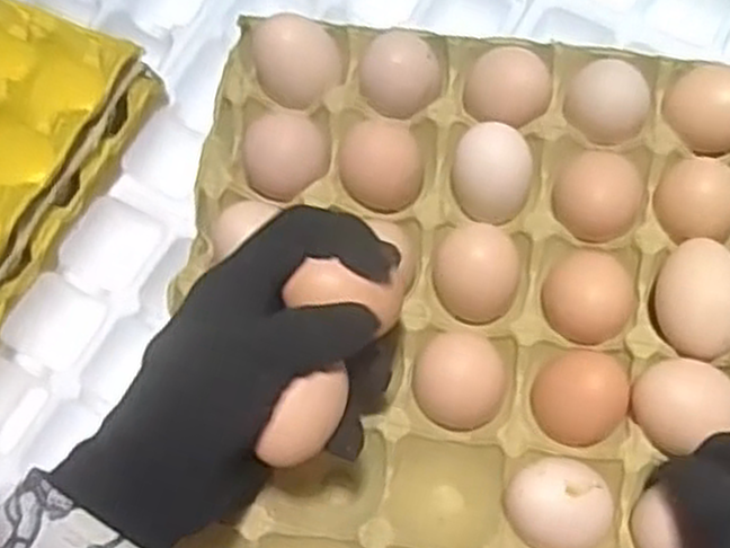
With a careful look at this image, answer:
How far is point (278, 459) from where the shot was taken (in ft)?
1.054

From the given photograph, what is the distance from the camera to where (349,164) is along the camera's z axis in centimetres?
42.5

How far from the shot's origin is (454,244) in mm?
399

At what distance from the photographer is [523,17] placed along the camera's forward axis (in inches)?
23.79

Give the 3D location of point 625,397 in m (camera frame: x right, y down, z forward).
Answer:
(0.112, 0.053, 0.371)

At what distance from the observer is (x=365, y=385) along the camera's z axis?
1.155 ft

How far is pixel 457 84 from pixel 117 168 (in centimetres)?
24.3

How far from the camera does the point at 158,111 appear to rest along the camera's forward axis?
0.606m

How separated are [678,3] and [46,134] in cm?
40.4

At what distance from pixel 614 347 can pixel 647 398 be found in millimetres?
29

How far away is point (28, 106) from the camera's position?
54.3 cm

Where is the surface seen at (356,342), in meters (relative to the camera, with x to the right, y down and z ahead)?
(-0.002, 0.025, 0.319)

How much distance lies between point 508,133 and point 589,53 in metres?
0.061

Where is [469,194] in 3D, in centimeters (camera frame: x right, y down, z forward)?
(5.0, -3.6, 42.2)

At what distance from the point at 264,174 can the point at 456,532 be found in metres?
0.186

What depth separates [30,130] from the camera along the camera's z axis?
53.6cm

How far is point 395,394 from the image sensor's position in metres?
0.392

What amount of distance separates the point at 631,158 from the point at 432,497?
18.3 centimetres
